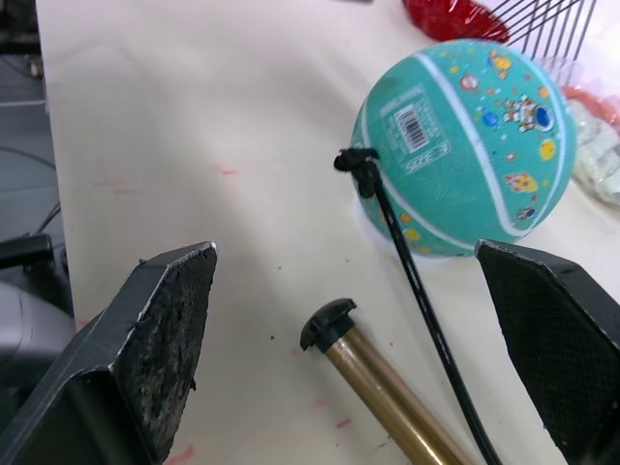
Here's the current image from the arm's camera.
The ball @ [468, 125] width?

Approx. 0.127 m.

